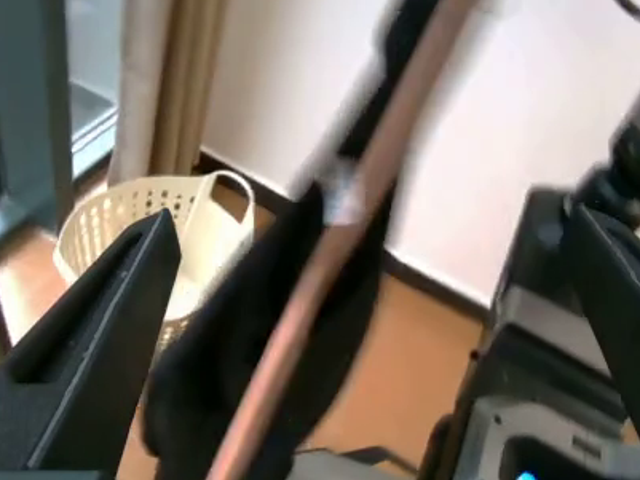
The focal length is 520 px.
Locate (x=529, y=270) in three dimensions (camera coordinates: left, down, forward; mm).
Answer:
(-231, 33, 566)

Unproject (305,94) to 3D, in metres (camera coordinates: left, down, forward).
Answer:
(0.033, -0.343, 1.229)

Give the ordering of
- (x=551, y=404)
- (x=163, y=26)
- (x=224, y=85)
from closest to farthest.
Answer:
(x=551, y=404)
(x=163, y=26)
(x=224, y=85)

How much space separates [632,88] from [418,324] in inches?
32.50

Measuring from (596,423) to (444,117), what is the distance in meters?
0.878

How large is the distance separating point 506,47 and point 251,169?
71.1 cm

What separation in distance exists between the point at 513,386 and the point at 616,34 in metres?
0.819

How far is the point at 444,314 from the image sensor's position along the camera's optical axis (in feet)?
5.207

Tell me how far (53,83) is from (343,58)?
59.3cm

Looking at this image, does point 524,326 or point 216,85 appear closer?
point 524,326

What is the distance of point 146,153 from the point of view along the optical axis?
113.9 centimetres

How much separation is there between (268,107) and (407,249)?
0.579 metres

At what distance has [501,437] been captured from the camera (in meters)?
0.441

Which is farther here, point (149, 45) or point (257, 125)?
point (257, 125)

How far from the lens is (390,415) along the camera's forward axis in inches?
51.64

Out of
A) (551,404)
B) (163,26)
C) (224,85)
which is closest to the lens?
(551,404)

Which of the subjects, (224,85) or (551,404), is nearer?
(551,404)

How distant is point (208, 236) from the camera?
1.136m

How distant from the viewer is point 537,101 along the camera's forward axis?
1119 millimetres

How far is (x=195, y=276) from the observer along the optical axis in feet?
3.956

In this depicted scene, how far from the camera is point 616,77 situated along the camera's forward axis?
3.369 feet

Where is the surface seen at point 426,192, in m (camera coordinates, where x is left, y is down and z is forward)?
(-0.286, -0.129, 1.382)

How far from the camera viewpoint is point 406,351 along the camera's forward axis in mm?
1454
